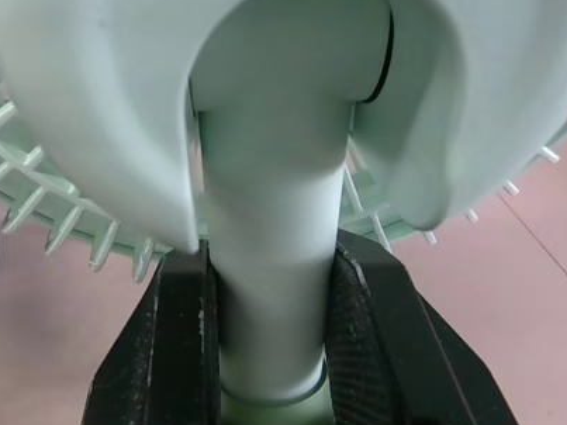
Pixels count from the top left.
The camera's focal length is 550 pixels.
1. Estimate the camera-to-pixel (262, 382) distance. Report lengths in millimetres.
About 88 mm.
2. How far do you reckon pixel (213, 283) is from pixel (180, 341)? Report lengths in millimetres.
About 14 mm.
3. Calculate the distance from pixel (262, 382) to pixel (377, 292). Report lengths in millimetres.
About 28 mm.
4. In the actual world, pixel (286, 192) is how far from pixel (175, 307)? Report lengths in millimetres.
About 20 mm.
